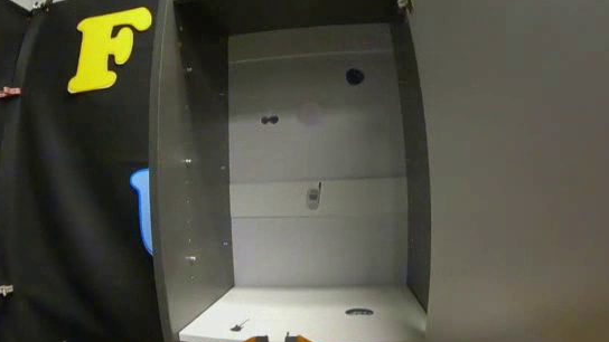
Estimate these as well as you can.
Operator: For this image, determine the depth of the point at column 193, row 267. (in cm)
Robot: around 47 cm
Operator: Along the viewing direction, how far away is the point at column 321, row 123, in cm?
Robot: around 65 cm
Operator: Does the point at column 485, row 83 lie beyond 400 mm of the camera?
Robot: nope
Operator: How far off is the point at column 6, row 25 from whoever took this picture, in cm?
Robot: around 75 cm
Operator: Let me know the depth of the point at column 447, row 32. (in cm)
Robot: around 30 cm
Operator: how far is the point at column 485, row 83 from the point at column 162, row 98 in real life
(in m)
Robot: around 0.36 m
